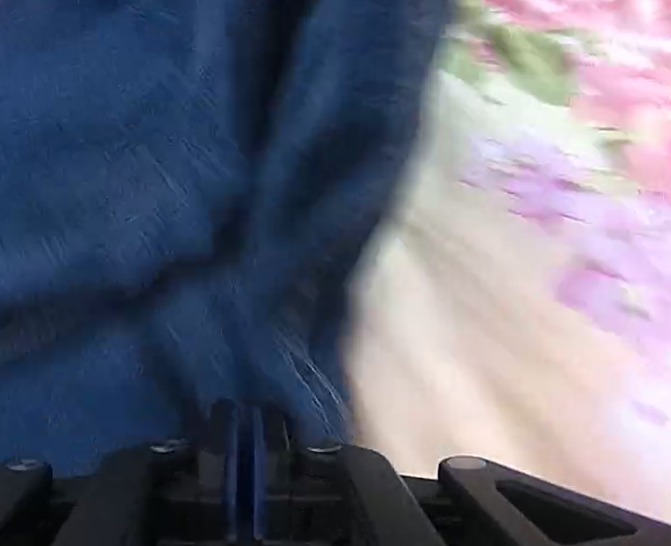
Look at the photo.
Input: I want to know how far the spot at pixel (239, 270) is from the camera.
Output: Depth: 18.6 centimeters.
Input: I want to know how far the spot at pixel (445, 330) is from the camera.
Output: Depth: 19.1 centimeters.
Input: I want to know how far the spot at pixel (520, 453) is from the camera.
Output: Depth: 17.1 centimeters.
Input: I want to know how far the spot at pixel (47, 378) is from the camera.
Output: Depth: 15.8 centimeters.
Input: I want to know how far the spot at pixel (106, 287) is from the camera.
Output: Depth: 17.6 centimeters.
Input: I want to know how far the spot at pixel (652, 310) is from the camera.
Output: Depth: 19.9 centimeters.
